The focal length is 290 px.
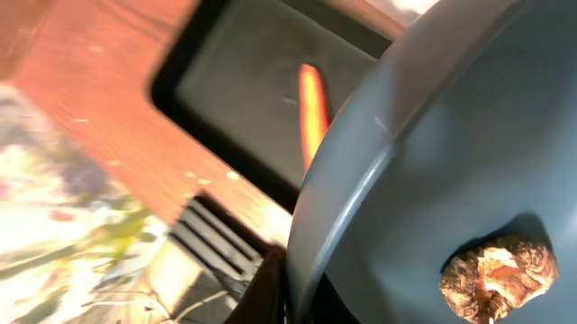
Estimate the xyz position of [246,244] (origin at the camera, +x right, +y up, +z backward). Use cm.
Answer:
(-4.8, -9.0, -31.9)

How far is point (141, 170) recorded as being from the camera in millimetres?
372

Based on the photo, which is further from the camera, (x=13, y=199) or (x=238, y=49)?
(x=13, y=199)

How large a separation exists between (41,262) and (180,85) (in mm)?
770

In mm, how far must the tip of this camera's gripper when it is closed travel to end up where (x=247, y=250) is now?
235

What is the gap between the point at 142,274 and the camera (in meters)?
1.317

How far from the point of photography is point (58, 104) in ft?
1.342

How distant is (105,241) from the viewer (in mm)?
949

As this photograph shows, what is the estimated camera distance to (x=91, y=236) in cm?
87.7

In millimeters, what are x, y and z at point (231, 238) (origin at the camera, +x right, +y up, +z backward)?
(-65, -85, -322)

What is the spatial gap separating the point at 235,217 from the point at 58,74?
1.089 ft

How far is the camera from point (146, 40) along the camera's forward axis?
37.0 cm

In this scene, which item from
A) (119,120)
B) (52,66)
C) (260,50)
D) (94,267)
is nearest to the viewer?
(260,50)

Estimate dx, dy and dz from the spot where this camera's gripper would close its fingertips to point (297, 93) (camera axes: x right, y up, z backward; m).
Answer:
(0.009, 0.109, -0.227)

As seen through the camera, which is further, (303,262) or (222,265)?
(222,265)

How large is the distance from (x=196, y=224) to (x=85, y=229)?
0.708 meters

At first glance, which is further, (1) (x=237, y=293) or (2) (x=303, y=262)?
(1) (x=237, y=293)

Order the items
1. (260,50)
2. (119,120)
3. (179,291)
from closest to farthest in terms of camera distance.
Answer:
(260,50) < (119,120) < (179,291)

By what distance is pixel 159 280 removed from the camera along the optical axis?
1303 millimetres

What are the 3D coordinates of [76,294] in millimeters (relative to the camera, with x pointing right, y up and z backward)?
(-744, -461, -1004)

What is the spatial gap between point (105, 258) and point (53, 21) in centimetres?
86.6

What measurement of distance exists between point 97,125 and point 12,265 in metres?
0.599

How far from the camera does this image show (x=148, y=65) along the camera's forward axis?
37.0 cm

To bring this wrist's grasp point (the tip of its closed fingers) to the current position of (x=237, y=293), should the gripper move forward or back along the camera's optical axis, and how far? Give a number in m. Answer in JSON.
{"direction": "forward", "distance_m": 0.205}

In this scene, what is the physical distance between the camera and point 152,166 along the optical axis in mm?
368

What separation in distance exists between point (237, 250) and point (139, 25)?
1.015 feet

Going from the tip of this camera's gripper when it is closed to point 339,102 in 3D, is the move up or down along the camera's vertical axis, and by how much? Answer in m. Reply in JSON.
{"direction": "up", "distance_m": 0.098}
